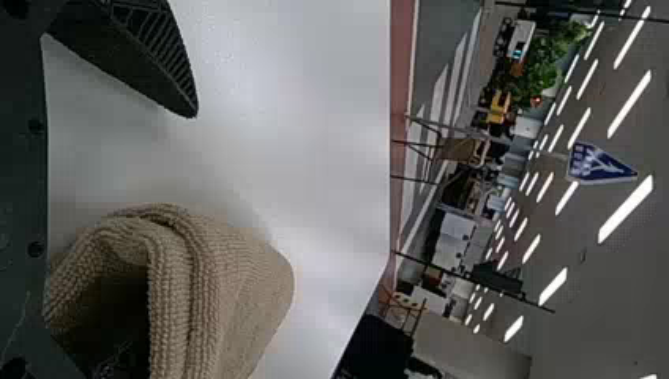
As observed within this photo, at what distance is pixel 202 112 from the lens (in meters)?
0.170

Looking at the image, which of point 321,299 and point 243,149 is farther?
point 321,299

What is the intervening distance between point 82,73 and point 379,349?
15.543 ft

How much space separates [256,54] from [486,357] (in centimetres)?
632.4

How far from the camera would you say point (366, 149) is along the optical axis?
0.384 m

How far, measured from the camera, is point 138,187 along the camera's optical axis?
153 mm

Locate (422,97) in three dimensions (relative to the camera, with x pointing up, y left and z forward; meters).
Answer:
(0.862, -0.827, 3.234)

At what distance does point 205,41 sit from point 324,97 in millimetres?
120

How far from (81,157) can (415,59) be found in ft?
9.703

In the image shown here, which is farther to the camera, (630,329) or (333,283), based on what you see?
(630,329)

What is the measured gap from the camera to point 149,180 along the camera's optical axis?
0.513 feet

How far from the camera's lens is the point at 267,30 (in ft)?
0.623

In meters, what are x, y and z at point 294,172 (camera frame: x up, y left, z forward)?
(0.012, 0.031, 0.266)

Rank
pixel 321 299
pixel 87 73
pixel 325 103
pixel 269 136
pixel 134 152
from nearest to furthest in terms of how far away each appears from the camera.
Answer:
pixel 87 73 < pixel 134 152 < pixel 269 136 < pixel 325 103 < pixel 321 299

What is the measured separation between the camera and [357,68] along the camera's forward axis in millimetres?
298

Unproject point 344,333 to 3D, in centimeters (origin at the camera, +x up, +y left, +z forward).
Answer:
(-25.1, -1.7, 58.7)

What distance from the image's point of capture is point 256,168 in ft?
0.731

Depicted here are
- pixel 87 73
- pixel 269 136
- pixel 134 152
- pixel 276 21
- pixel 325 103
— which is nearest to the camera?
pixel 87 73

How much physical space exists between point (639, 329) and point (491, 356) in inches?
93.03

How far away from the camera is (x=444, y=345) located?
549.2cm

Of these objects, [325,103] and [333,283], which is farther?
[333,283]

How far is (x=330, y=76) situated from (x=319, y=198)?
0.366 ft

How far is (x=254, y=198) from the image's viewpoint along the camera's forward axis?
0.233m
